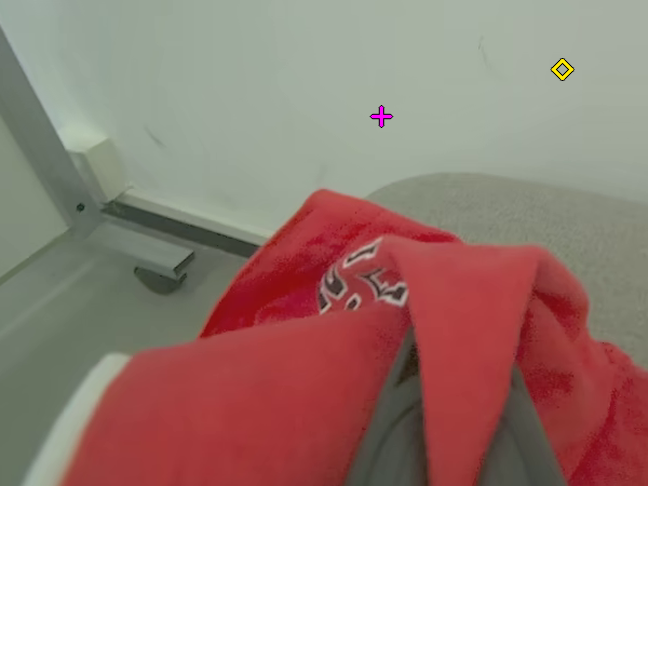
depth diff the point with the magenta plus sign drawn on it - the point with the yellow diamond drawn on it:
0.132 m
